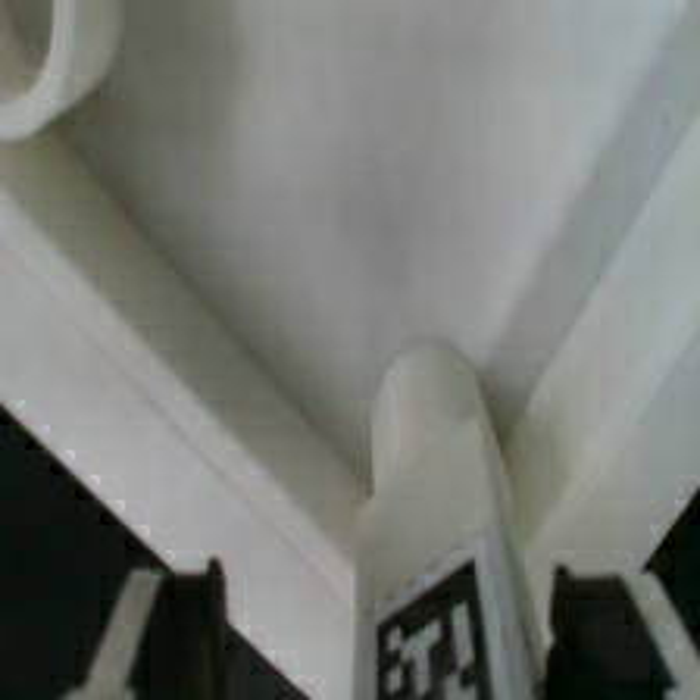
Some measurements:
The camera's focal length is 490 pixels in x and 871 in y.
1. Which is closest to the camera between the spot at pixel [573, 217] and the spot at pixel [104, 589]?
the spot at pixel [573, 217]
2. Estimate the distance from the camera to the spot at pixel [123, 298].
11.3 cm
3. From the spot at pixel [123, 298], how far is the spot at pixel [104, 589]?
7.9 cm
